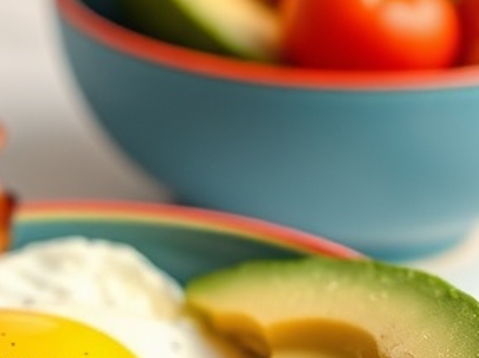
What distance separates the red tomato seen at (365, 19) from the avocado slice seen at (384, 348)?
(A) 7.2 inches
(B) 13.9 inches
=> (A)
